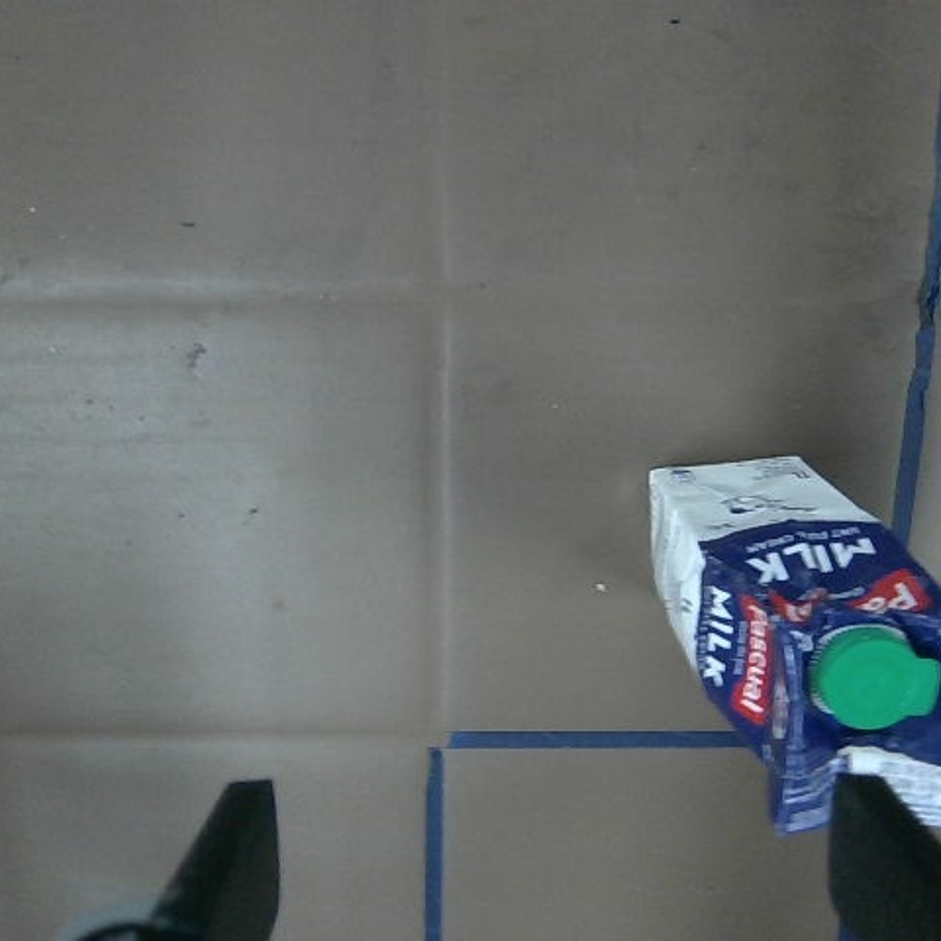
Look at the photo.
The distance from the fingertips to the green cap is 158mm.
